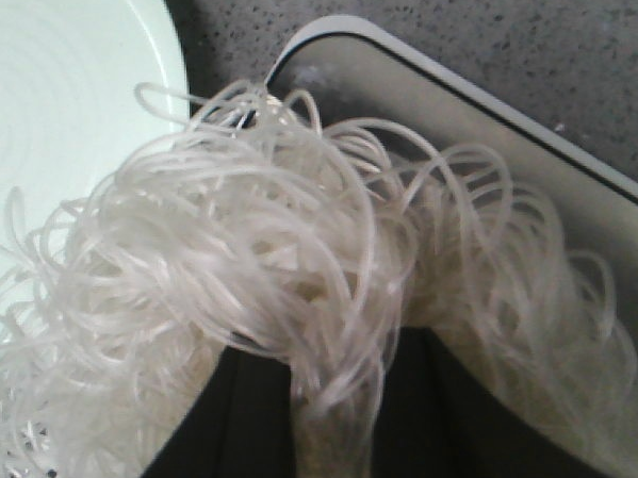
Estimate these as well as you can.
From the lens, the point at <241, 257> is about 11 cm away.
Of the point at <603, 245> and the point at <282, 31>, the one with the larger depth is the point at <282, 31>.
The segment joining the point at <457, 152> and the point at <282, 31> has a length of 8 cm.
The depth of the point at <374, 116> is 15 cm.
